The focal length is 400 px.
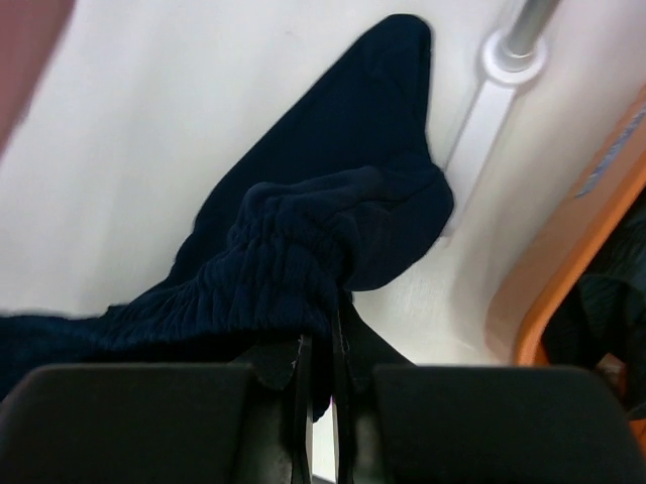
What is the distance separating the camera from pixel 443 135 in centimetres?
38.6

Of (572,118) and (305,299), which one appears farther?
(572,118)

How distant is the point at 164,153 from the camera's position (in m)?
0.427

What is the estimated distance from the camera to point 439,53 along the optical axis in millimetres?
388

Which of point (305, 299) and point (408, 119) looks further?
point (408, 119)

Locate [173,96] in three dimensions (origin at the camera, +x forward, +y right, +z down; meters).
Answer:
(0.427, -0.167, -0.163)

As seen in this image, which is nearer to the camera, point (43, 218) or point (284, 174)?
point (284, 174)

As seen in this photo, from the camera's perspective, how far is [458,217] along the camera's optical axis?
0.365 m

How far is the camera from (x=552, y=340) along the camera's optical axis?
0.332 m

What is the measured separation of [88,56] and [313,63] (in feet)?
0.854

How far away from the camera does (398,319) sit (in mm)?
388

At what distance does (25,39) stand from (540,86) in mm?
557

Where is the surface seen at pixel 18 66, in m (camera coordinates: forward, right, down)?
(0.446, -0.352, -0.206)

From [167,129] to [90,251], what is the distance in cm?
16.1

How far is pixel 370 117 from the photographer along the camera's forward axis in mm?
387

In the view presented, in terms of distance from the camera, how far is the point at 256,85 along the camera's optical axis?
41.4 cm

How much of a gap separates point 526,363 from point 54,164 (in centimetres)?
50.5
